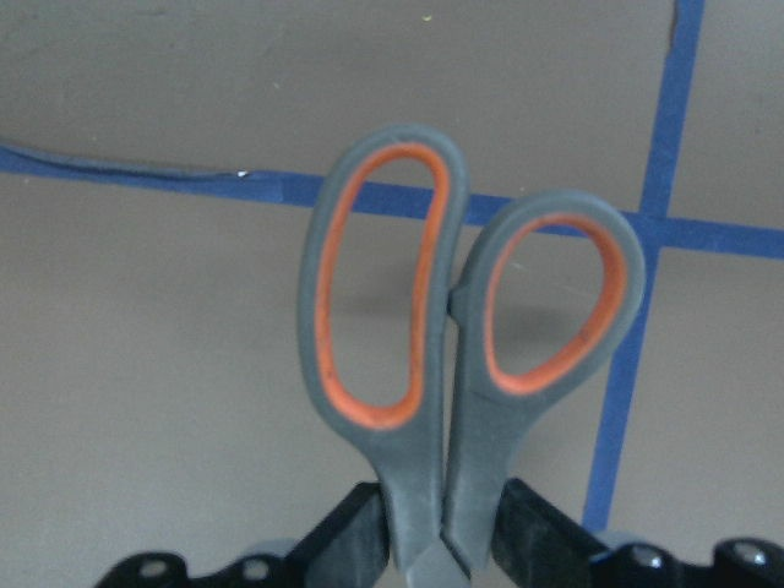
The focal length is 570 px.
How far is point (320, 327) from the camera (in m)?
0.14
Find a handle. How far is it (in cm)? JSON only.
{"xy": [398, 435], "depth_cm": 13.1}
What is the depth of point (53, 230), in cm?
17.1
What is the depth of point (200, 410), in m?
0.18
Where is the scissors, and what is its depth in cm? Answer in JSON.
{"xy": [439, 520], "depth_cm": 13.6}
